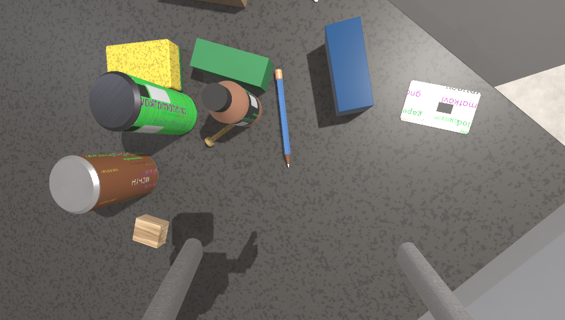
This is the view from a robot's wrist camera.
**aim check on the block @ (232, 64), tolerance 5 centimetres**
no

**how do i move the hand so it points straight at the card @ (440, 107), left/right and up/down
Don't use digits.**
right: twenty centimetres / up: two centimetres

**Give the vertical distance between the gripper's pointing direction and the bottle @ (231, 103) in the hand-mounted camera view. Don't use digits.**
up: three centimetres

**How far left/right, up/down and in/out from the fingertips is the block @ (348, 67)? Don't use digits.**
right: seven centimetres / up: seven centimetres / forward: twenty-two centimetres

